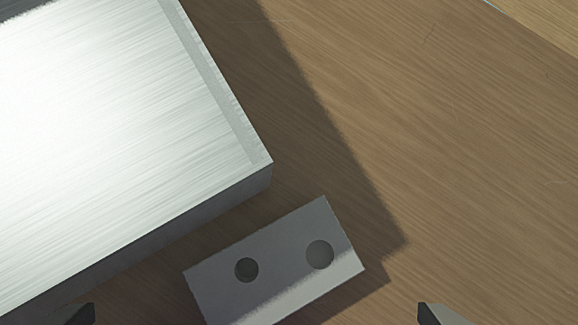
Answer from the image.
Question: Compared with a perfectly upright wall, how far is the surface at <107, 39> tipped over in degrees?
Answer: Approx. 90 degrees.

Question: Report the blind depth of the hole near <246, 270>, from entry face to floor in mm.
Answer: Approx. 13 mm.

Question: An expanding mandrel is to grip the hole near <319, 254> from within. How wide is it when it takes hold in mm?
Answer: Approx. 11 mm.

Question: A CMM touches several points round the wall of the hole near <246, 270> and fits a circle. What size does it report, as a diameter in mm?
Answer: Approx. 9 mm.

